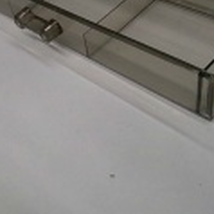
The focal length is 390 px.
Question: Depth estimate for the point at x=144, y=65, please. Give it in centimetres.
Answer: 20.7

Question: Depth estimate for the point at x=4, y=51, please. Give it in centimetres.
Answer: 24.8

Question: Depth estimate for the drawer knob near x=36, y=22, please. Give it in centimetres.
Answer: 23.6

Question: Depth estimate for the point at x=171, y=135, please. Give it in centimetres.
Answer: 19.4

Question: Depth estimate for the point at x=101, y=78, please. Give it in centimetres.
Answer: 22.3

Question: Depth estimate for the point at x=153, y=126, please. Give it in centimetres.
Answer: 19.9

